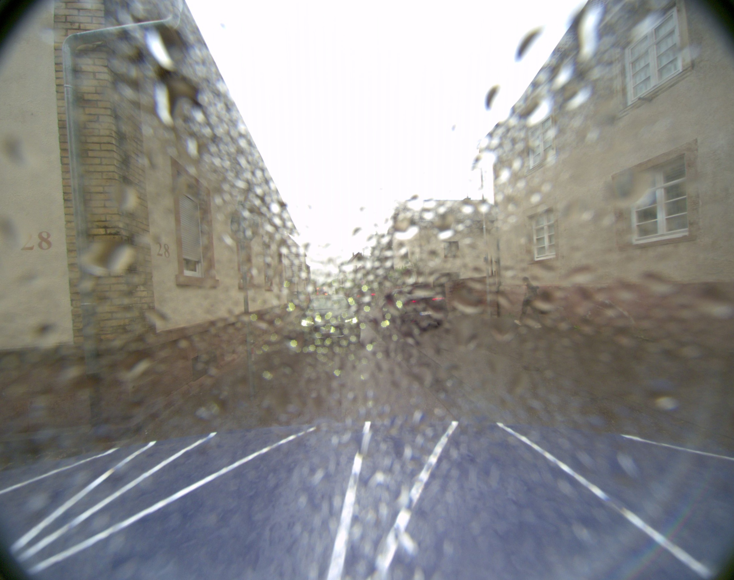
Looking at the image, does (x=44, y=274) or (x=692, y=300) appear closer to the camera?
(x=44, y=274)

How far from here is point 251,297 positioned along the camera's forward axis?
7977 mm

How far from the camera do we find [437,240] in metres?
20.8

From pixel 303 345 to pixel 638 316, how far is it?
25.4 feet

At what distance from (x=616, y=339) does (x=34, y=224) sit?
10021 mm

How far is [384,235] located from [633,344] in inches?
1013

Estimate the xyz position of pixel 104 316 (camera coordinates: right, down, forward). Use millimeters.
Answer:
(-2891, 256, 2823)

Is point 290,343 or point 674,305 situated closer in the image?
point 674,305

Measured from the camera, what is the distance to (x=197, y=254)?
16.9ft

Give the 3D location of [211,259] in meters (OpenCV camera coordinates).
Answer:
(-3.31, -0.71, 5.41)

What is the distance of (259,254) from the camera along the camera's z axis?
9160 mm

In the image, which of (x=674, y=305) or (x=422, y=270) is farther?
(x=422, y=270)

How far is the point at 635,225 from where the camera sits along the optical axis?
220 inches

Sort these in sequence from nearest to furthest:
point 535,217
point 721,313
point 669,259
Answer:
1. point 721,313
2. point 669,259
3. point 535,217

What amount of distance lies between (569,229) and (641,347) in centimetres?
327

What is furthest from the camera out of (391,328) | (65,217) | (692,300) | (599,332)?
(391,328)

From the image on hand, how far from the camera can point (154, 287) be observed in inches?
144

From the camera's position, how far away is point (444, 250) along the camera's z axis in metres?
20.9

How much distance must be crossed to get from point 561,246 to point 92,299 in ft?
31.7

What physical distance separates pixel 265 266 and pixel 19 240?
25.6 feet

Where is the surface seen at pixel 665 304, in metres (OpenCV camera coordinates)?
(5.73, 0.23, 4.96)

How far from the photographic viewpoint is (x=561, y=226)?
724 centimetres

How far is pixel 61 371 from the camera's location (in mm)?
2732
